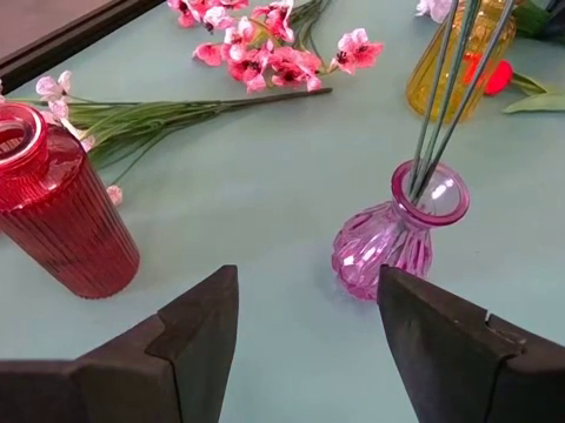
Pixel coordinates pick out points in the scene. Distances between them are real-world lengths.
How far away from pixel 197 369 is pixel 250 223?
21.9cm

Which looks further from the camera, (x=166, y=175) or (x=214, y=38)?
(x=214, y=38)

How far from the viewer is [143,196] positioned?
0.951 ft

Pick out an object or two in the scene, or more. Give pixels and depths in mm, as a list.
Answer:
- red vase [39,194]: 160 mm
- pink vase [403,229]: 195 mm

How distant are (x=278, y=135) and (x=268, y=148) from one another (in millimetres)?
17

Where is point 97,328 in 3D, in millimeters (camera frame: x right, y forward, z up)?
(-118, 238, -75)

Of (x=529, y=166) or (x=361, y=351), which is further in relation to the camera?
(x=529, y=166)

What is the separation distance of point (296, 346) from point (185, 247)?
0.338 feet

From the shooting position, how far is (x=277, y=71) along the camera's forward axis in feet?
1.132

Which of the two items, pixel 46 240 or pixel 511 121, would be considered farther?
pixel 511 121

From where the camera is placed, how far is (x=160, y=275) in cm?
26.0

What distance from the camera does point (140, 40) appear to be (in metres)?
0.379

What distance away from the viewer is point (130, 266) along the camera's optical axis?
248mm

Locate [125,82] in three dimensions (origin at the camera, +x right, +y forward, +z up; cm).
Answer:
(-14.5, 34.8, 11.9)

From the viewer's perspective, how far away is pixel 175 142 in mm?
319

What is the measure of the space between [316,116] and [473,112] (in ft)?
0.507

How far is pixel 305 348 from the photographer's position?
0.243 meters

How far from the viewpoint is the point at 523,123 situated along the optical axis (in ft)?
1.199
